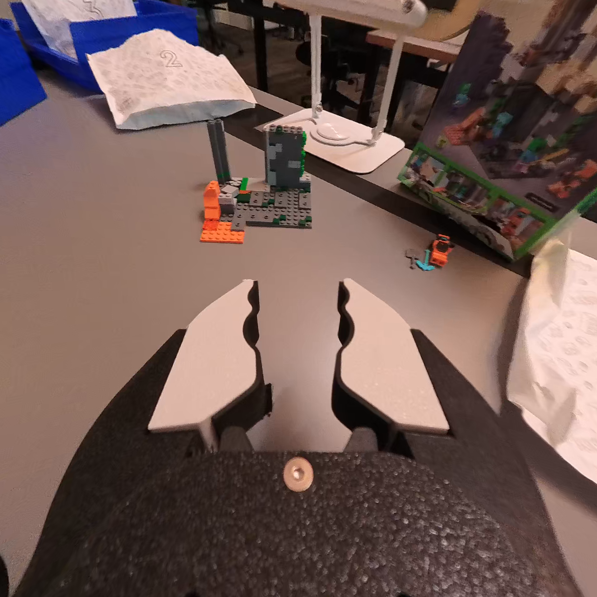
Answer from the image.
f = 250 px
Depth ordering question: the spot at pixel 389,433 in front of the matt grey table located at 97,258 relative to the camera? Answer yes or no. yes
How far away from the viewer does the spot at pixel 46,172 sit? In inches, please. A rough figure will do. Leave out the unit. 14
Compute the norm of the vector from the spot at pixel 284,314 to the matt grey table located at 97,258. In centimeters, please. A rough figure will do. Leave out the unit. 21
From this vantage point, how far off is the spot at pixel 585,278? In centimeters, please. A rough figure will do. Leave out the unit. 27
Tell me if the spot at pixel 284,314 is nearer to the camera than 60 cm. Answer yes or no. yes
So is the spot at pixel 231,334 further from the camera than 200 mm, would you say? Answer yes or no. no
